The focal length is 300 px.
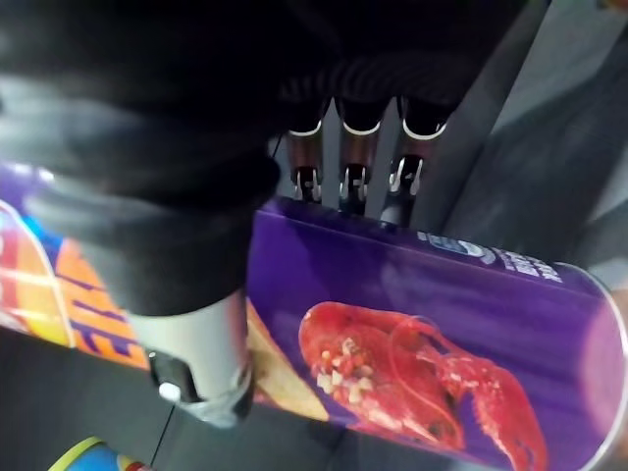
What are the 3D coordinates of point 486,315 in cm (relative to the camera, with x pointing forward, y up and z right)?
(9.0, -2.1, 5.5)

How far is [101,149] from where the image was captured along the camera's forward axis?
0.135ft

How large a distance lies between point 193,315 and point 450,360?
76 mm

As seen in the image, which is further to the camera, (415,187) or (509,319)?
(415,187)

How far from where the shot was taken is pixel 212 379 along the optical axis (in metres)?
0.073

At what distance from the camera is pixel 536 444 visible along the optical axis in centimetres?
9.0

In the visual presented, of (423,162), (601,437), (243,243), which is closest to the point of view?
(243,243)

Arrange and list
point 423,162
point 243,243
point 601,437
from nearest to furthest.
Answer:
point 243,243
point 601,437
point 423,162

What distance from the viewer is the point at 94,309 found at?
0.305 ft

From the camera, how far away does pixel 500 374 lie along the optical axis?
89 millimetres

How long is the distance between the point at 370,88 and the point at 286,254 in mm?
51

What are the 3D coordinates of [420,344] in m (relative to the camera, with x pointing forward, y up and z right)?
(0.091, -0.030, 0.035)

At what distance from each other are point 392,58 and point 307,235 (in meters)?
0.051

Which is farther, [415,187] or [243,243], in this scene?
[415,187]

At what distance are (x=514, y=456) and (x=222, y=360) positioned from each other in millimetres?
96

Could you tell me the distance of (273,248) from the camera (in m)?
0.093

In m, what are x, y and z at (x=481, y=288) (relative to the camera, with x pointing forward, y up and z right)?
(0.091, -0.013, 0.054)

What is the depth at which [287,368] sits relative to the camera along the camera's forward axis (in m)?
0.094

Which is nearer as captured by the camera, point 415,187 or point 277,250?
point 277,250

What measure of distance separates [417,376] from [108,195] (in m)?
0.092

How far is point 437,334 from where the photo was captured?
0.091 metres

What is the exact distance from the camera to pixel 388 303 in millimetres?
92
